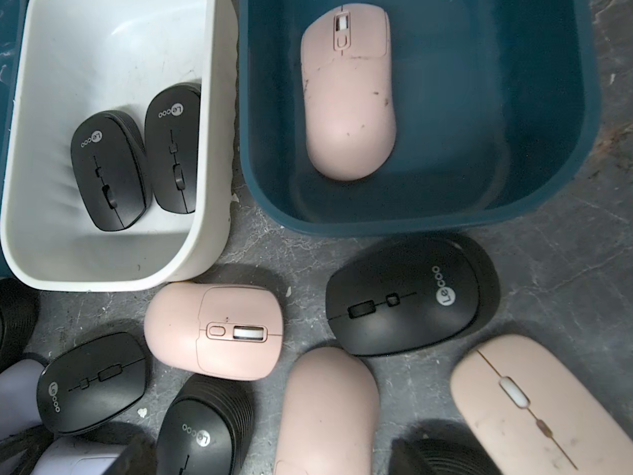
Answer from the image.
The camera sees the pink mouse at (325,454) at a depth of 18.1 cm.
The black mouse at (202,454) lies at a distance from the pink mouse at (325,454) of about 7.9 cm.
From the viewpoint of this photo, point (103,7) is 28.0 cm away.
